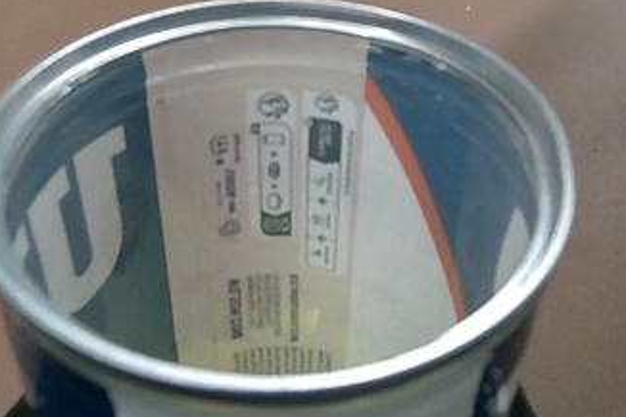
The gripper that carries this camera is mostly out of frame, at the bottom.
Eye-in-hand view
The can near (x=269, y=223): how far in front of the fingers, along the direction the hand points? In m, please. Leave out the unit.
0.009

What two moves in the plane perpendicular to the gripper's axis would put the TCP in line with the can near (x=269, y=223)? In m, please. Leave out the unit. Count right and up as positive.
(-0.004, 0.038)

